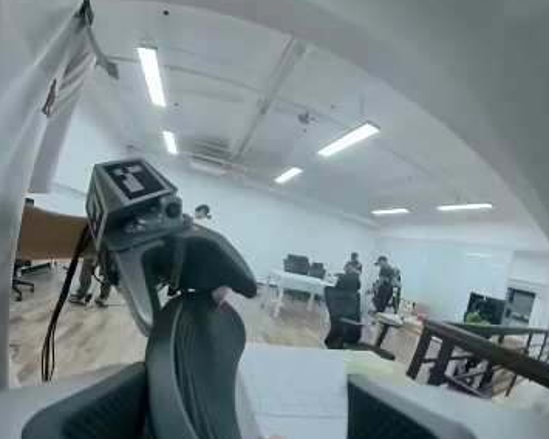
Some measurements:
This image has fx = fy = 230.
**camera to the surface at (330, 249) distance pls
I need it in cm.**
569.2 centimeters from the camera.

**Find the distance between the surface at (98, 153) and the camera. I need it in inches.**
About 147.2 inches from the camera.

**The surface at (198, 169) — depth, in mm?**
It's about 5256 millimeters away.

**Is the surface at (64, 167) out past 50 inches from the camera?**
Yes

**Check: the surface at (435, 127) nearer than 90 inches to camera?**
No

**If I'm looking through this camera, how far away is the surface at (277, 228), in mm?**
I'd estimate 5485 millimeters.

